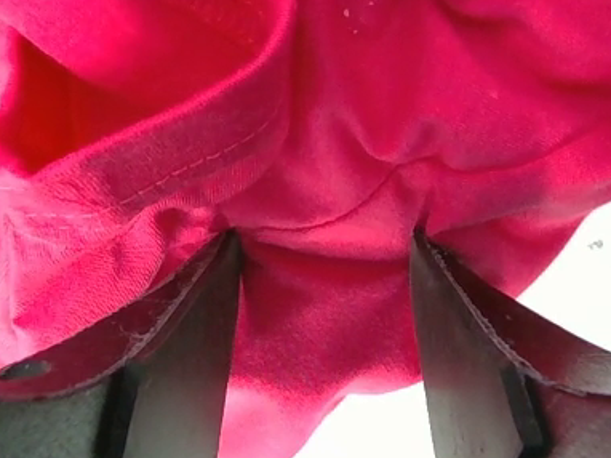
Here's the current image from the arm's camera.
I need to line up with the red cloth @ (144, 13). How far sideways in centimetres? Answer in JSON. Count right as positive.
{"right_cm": -2.9}
